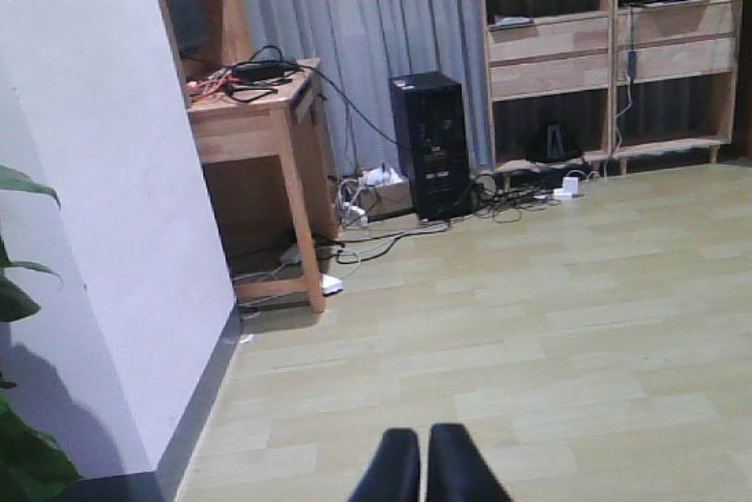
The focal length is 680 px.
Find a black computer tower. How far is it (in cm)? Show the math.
Location: (426, 100)
Opposite edges: (423, 74), (441, 217)
Span in pixels = √((441 - 423)² + (217 - 74)²) = 144 px
Real span ≈ 64.3 cm
Distance = focal length × real span / span in pixels = 680 × 64.3 / 144 = 303.6 cm
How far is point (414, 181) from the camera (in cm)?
311.4
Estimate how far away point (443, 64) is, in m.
3.551
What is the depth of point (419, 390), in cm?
185.3
